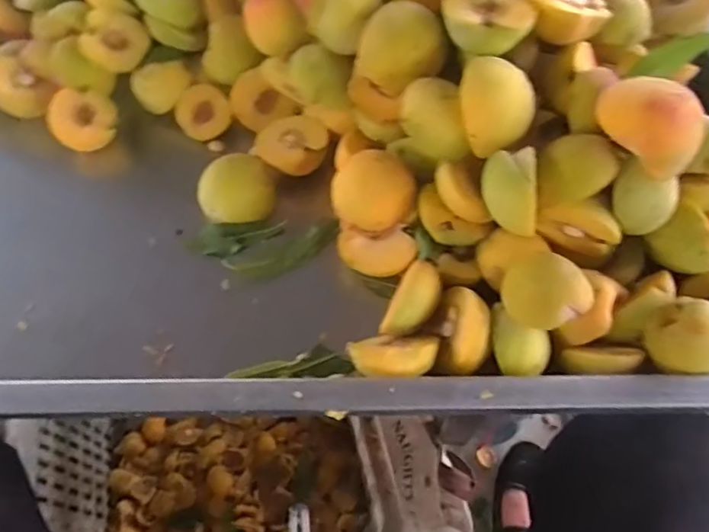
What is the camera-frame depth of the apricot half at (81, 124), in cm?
53.6
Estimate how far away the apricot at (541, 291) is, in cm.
39.4
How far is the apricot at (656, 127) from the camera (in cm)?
36.8
